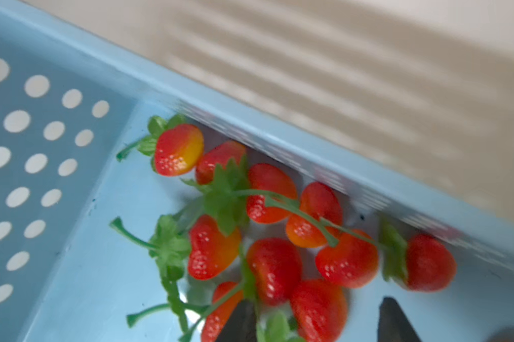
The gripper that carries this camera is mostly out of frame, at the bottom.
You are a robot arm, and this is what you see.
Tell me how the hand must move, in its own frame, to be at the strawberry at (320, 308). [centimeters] Right 0.6 centimeters, down 3.7 centimeters, forward 3.3 centimeters.
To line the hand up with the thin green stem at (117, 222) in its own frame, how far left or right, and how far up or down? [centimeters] Left 9.4 centimeters, down 2.7 centimeters.
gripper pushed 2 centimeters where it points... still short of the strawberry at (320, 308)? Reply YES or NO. YES.
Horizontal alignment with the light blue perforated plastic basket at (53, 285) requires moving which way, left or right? Left.
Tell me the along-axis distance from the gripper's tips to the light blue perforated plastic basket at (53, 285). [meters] 0.057 meters.
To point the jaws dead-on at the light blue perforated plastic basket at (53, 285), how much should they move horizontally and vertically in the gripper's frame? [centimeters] Left 12.7 centimeters, down 5.4 centimeters.
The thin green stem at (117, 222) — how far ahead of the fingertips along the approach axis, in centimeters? 6.9 centimeters.
